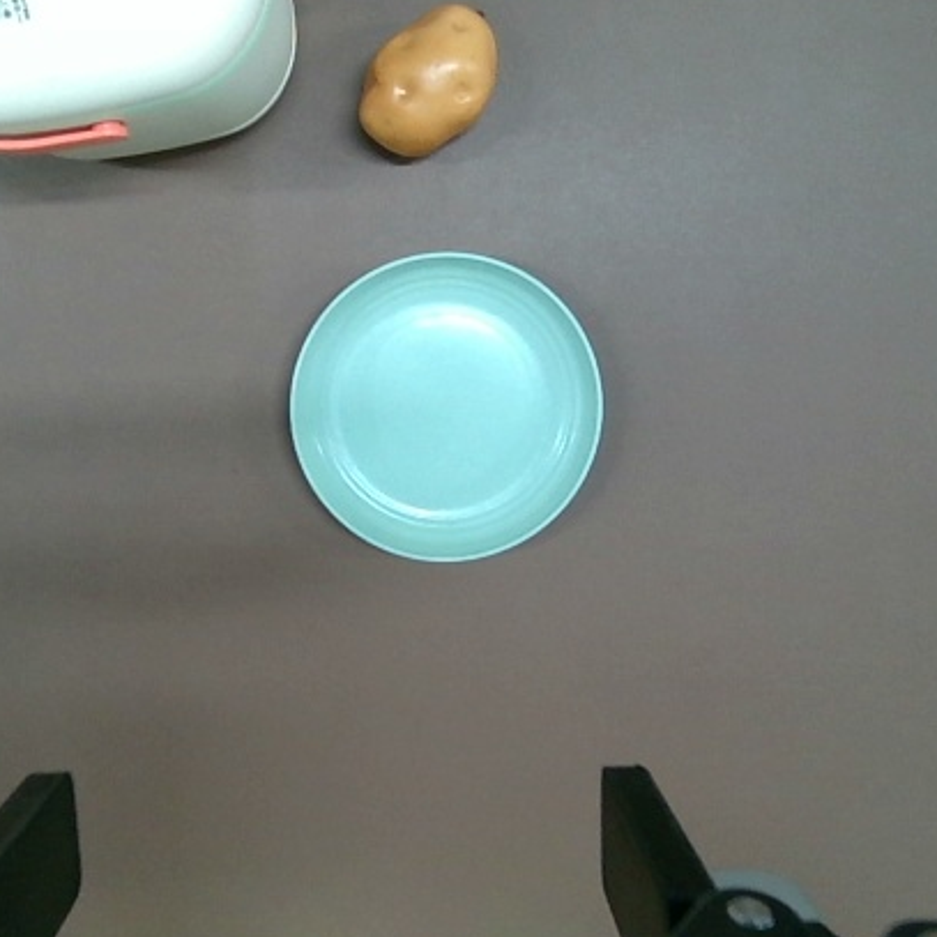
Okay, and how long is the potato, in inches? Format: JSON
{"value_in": 3.6}
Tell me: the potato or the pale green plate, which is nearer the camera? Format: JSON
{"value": "potato"}
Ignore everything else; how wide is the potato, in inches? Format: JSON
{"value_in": 2.5}
